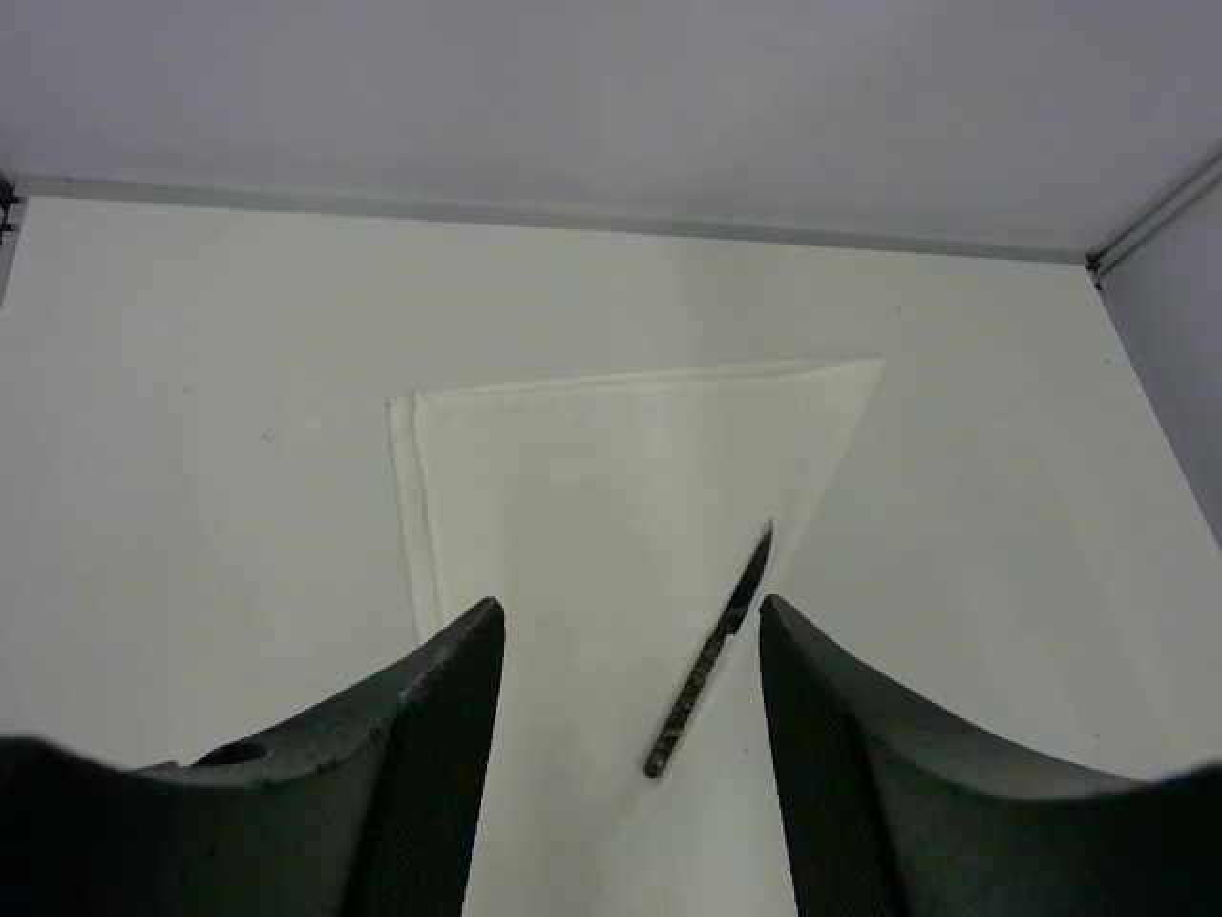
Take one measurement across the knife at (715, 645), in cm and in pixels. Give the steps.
True size ≈ 20.6 cm
Endpoints: (647, 776), (770, 543)
Apparent size = √((770 − 647)² + (776 − 543)²) = 263 px
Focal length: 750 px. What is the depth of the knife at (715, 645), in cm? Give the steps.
Depth = focal length × true size ÷ apparent size = 750 × 20.6 ÷ 263 = 58.7 cm
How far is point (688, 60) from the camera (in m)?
0.610
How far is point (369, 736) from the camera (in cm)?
7.7
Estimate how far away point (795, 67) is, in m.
0.630
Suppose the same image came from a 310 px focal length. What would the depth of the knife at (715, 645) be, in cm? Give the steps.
Depth = focal length × true size ÷ apparent size = 310 × 20.6 ÷ 263 = 24.3 cm
